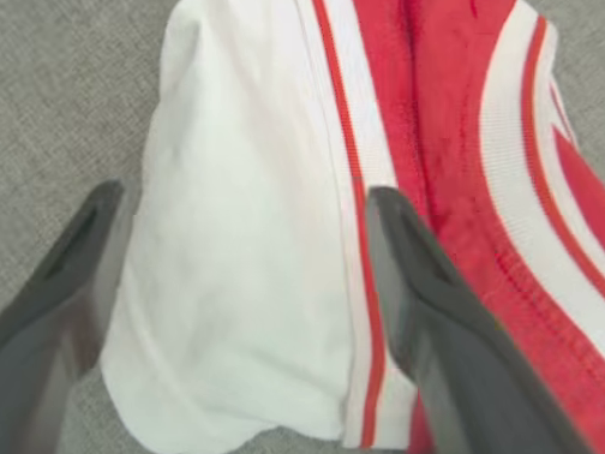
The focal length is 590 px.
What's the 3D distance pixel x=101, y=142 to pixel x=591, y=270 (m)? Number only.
0.146
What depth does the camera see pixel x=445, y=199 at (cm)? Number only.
17.6
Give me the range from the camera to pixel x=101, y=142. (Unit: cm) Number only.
17.6
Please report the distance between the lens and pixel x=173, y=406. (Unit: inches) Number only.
6.1
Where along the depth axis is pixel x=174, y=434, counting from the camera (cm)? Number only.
16.0
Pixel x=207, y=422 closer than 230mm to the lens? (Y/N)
Y
